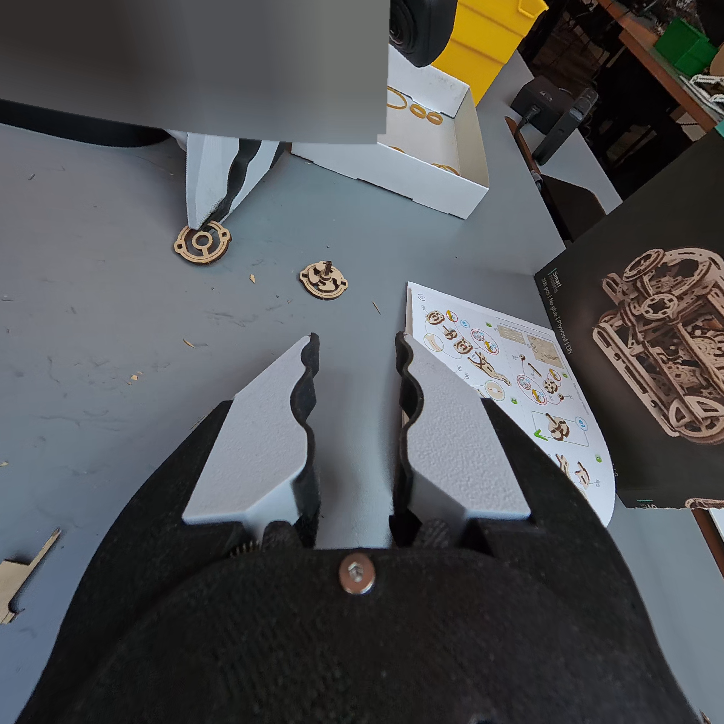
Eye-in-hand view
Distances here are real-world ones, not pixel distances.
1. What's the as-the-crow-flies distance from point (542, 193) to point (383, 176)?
about 25.2 cm
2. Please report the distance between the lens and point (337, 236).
about 22.8 cm
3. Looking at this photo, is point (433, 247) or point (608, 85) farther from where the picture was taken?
point (608, 85)
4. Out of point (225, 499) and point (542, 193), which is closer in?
point (225, 499)
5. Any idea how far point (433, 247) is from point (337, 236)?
about 8.6 cm
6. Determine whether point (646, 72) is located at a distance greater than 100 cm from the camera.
yes
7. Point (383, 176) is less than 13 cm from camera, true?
no
